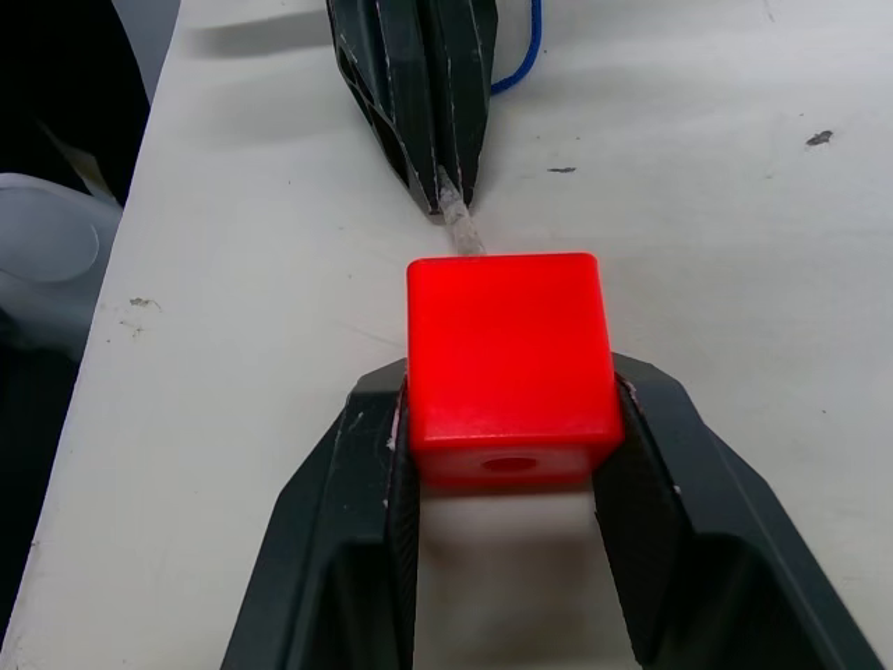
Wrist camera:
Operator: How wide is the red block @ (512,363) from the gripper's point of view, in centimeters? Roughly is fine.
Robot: 3 centimeters
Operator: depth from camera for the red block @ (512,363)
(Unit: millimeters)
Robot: 75 millimeters
